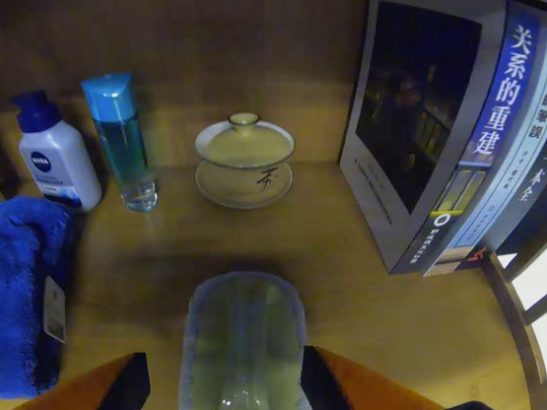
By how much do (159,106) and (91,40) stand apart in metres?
0.108

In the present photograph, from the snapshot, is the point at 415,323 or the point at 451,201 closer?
the point at 451,201

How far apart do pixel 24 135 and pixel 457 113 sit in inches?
13.06

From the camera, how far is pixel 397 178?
236 millimetres

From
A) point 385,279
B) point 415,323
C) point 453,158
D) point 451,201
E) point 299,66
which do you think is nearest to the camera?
point 453,158

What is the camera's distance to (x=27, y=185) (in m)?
0.322

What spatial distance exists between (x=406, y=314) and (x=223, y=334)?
149mm

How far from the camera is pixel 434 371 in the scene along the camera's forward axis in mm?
187

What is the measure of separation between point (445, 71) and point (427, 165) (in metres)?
0.073

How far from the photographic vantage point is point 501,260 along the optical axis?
0.781ft

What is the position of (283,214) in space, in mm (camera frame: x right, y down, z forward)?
(10, 10, 304)

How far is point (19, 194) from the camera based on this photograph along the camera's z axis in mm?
311

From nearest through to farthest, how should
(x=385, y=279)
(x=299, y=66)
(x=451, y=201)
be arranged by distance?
(x=451, y=201), (x=385, y=279), (x=299, y=66)

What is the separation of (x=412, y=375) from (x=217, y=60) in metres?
0.341

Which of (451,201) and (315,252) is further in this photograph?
(315,252)

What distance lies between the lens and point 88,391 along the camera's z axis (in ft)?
0.282

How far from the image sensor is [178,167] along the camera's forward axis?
35.3 centimetres

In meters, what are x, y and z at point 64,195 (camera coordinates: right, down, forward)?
(-0.200, -0.015, 0.266)

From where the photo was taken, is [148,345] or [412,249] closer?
[148,345]

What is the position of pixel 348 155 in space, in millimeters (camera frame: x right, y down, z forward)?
(80, -60, 331)

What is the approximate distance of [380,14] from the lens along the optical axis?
208mm

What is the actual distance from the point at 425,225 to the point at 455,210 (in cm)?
2.6

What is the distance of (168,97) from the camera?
0.293 m
